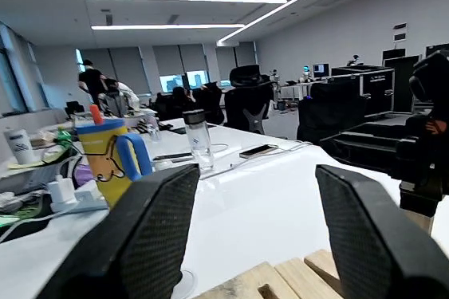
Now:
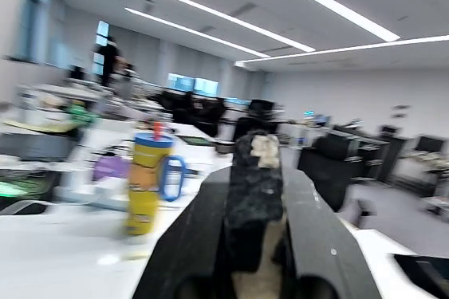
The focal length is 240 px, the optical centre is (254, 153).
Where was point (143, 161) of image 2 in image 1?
[93, 149]
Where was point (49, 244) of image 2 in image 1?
[36, 255]
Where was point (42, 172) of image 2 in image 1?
[34, 198]
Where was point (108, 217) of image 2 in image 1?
[97, 217]
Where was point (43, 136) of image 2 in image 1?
[37, 169]
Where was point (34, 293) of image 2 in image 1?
out of view
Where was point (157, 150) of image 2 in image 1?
[103, 134]
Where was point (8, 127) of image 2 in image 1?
[7, 171]
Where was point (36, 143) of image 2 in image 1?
[30, 175]
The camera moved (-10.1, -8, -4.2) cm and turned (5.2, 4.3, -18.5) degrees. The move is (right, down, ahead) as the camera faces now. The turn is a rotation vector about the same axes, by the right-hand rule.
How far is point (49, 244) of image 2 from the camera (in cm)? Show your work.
Match in image 1: (36, 255)
Lens distortion: small
Without the rotation = (36, 255) rotated by (-5.2, -4.3, 18.5) degrees = (-35, 203)
Parallax in x = -35 - 49 = -84 px
Pixels from centre = -35 - 254 = -289 px
Depth = (focal length * move right - pixels from centre * move ahead) / parallax = (240 * (-10.1) - (-289) * (-4.2)) / (-84) = (-2424 - 1213.8) / (-84) = -3637.8 / (-84) = 43.3 cm
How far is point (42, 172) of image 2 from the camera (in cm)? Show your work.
Match in image 1: (34, 198)
Lens distortion: small
Without the rotation = (34, 198) rotated by (-5.2, -4.3, 18.5) degrees = (-10, 143)
Parallax in x = -10 - 42 = -52 px
Pixels from centre = -10 - 254 = -264 px
Depth = (focal length * move right - pixels from centre * move ahead) / parallax = (240 * (-10.1) - (-264) * (-4.2)) / (-52) = (-2424 - 1108.8) / (-52) = -3532.8 / (-52) = 67.9 cm
